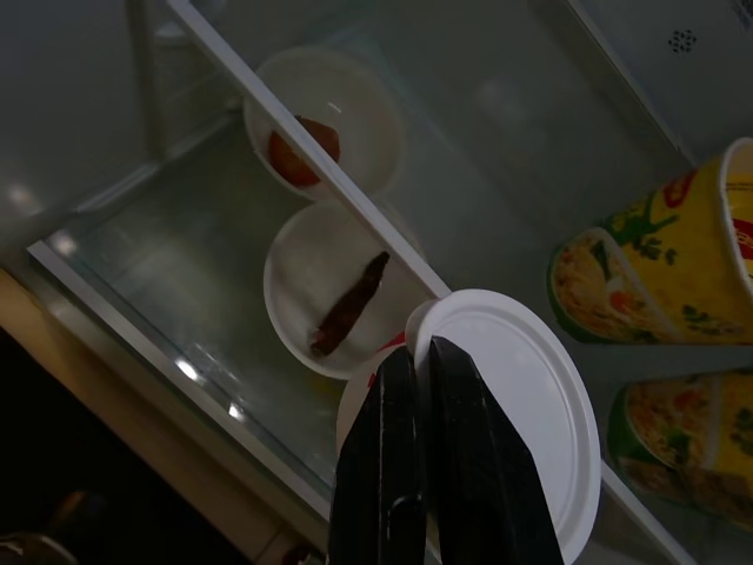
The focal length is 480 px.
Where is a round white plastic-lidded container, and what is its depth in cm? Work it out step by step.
Location: (521, 359)
Edges: (441, 299), (598, 497)
Size in the image = sqrt((598 - 441)**2 + (497 - 299)**2) = 253 px
Actual size ~ 6.7 cm
Distance from the camera = focal length * actual size / size in the image = 480 * 6.7 / 253 = 12.7 cm
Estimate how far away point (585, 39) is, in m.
0.348
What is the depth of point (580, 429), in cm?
13.4
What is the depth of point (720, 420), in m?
0.230
